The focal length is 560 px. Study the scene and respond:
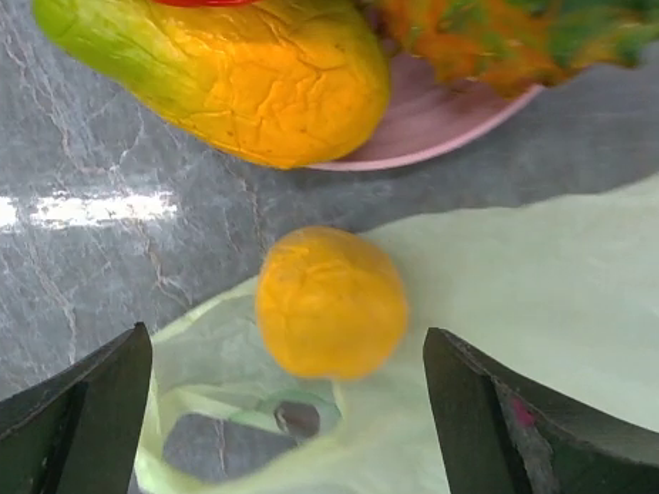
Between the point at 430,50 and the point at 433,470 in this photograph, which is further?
the point at 433,470

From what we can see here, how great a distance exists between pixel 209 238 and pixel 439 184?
4.07 inches

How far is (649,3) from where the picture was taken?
0.431ft

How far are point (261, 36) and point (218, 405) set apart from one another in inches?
6.92

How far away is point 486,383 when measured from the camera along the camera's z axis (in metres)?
0.10

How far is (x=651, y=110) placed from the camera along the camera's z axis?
25.2 cm

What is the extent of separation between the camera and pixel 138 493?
0.894 ft

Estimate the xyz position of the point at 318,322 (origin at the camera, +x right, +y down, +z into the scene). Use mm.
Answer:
(-4, 27, 198)

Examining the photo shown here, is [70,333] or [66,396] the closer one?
[66,396]

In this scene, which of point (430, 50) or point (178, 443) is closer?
point (430, 50)

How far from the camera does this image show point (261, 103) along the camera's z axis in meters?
0.16

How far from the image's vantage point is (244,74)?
153mm

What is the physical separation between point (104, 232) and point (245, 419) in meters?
0.11

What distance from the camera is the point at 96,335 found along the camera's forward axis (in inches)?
9.73

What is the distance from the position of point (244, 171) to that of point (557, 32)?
0.14 m

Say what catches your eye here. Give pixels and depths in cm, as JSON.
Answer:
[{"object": "plastic bag", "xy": [554, 293], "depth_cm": 26.9}]

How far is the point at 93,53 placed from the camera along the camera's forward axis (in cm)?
15.5

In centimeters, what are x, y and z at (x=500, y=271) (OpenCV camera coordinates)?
(7.9, 1.2, 26.4)
